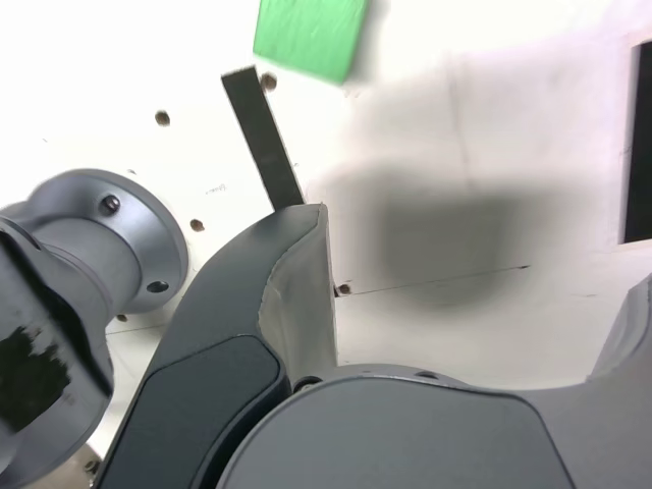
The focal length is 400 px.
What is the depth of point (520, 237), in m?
0.231
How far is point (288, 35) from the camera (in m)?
0.154
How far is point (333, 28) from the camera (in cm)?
15.1
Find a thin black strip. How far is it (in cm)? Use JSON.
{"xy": [242, 89], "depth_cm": 20.6}
